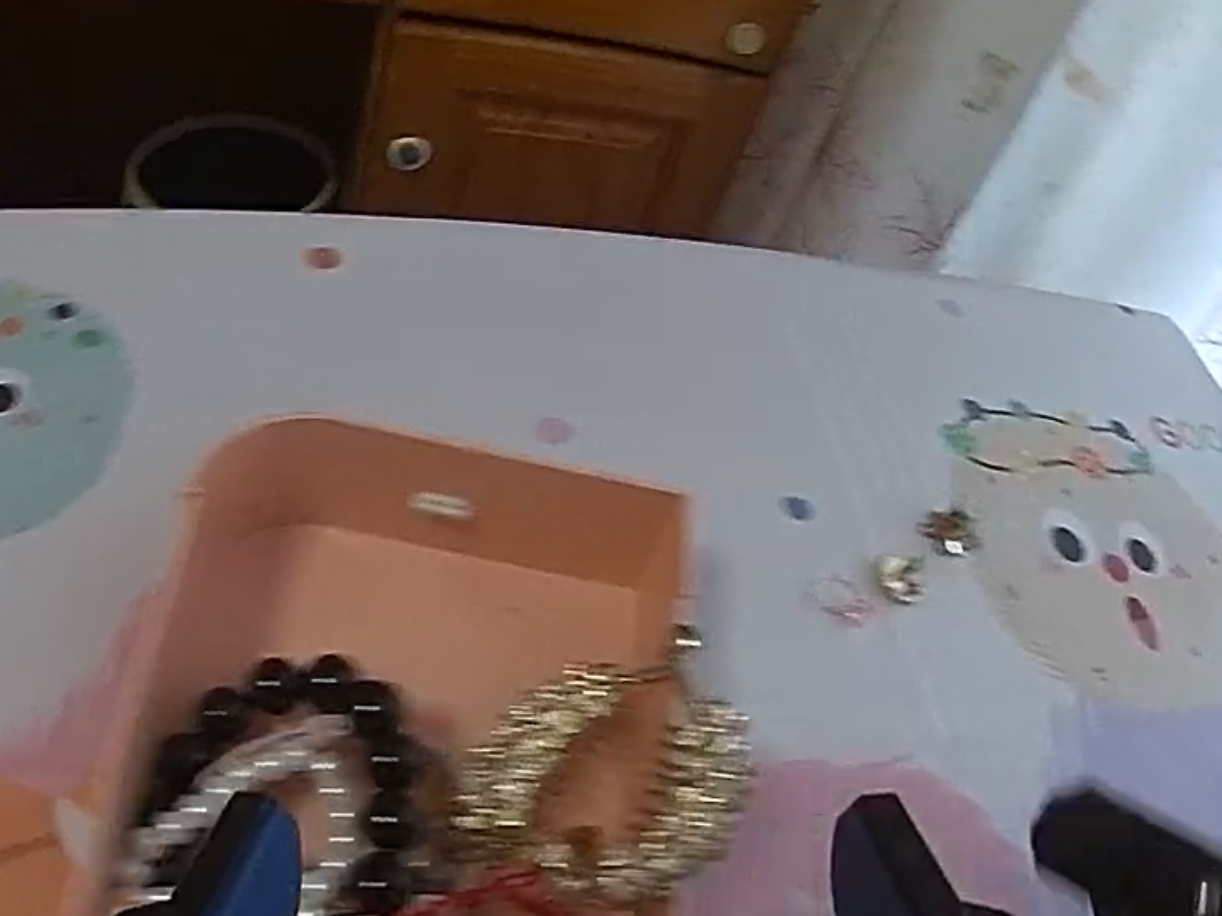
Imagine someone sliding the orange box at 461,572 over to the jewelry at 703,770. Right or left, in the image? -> Right.
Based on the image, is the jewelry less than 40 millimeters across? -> No.
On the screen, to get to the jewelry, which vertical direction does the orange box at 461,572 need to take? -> Down.
